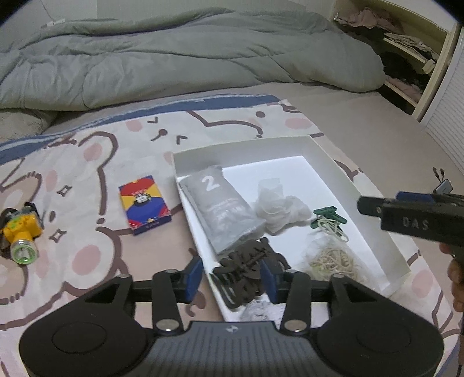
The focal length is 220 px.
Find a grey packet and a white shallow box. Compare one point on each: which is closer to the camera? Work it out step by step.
Grey packet: pixel (228, 219), depth: about 28.8 cm
White shallow box: pixel (310, 176), depth: about 39.1 cm
Compare the depths: 28.8 < 39.1
Closer: grey packet
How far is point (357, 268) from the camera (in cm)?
25.1
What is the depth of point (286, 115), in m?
0.493
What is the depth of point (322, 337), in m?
0.052
